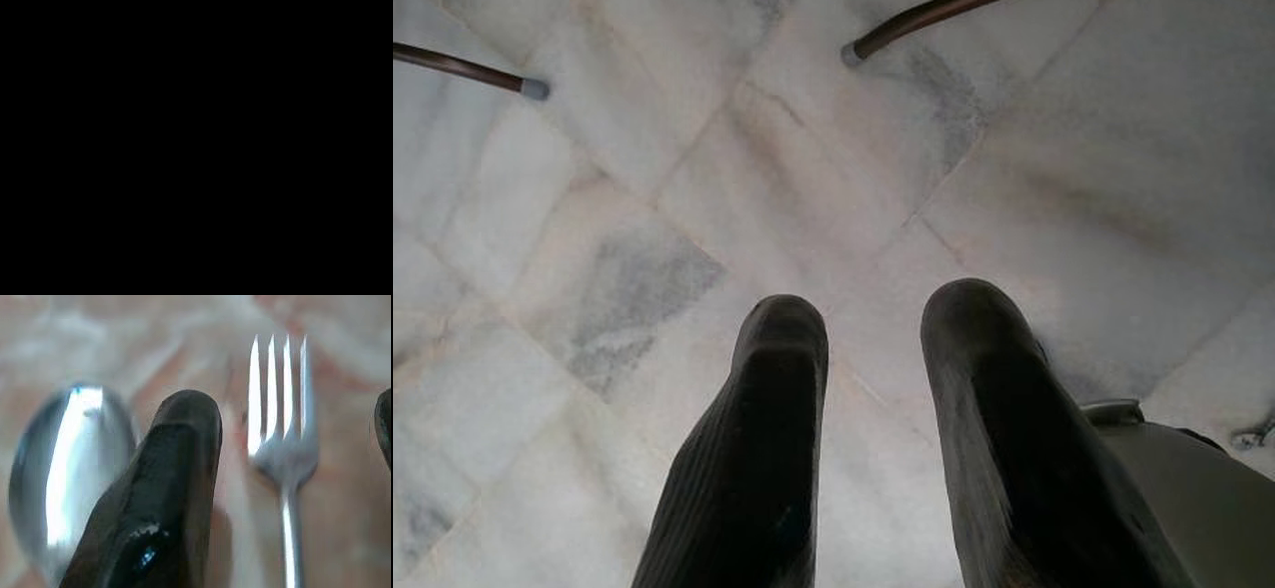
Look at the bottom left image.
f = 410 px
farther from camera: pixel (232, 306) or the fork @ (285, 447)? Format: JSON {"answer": "pixel (232, 306)"}
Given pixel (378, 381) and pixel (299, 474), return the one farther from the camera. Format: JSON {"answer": "pixel (378, 381)"}
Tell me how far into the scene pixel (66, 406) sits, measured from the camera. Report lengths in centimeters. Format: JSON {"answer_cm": 12.8}
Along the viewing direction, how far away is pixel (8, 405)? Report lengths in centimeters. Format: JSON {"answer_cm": 16.3}
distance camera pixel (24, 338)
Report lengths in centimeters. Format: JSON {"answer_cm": 18.6}
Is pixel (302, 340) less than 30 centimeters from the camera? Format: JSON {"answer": true}
